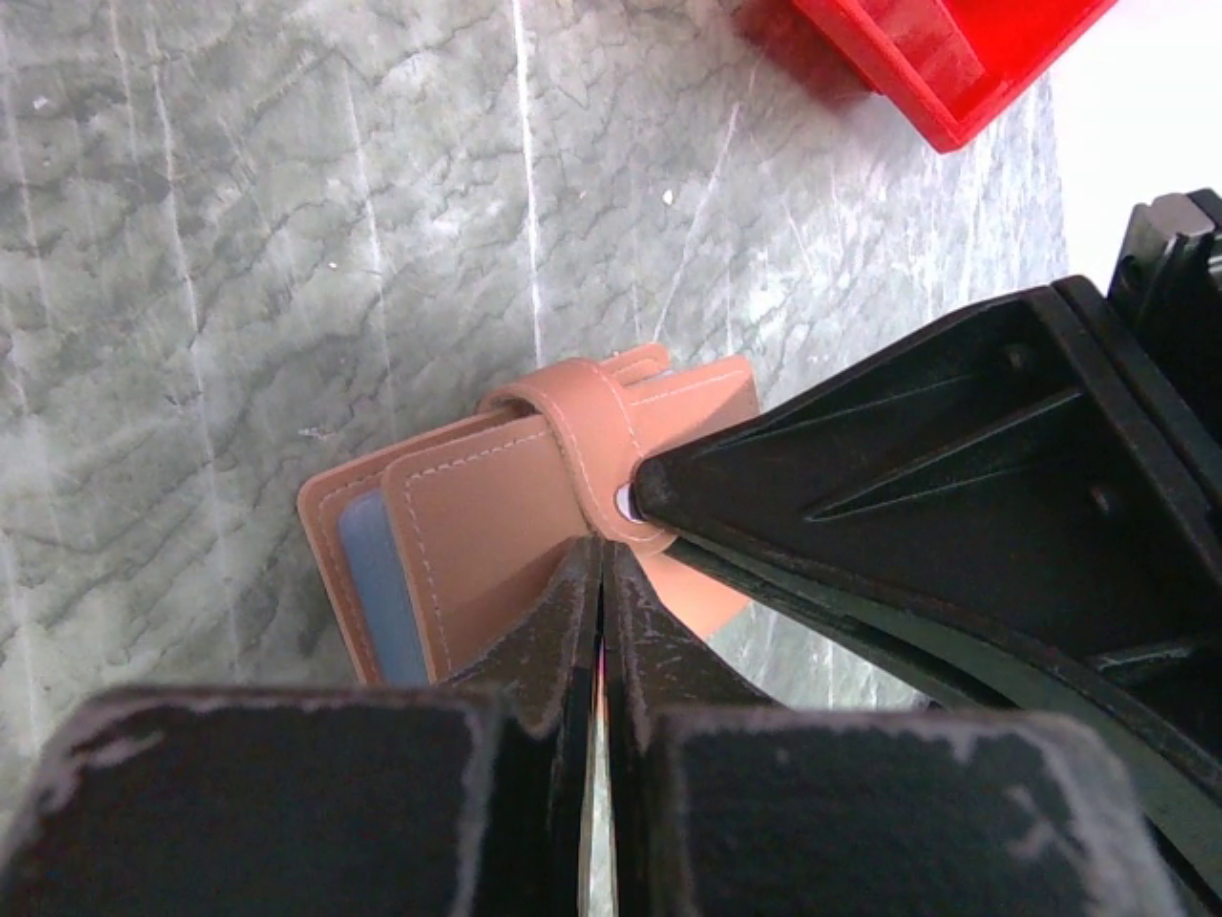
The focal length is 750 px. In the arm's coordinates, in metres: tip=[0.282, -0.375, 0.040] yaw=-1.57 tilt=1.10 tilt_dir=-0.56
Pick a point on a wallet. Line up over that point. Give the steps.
Wallet: pixel (440, 533)
Where the gripper would land: (517, 544)
Error right in the picture ≈ -0.037 m
Error up in the picture ≈ 0.007 m
Picture right, in the arm's axes = (cos(yaw), sin(yaw)) = (cos(-1.57), sin(-1.57)) = (0.001, -1.000)
Picture up, in the arm's axes = (-sin(yaw), cos(yaw)) = (1.000, 0.001)
Move = error right × picture right + error up × picture up = -0.037 × (0.001, -1.000) + 0.007 × (1.000, 0.001) = (0.007, 0.037) m
Target = tip + move = (0.282, -0.375) + (0.007, 0.037) = (0.289, -0.338) m
Length of the move = √(0.007² + 0.037²) = 0.038 m
Lined up already (within 0.02 m)? 0.038 ≥ 0.02, so no
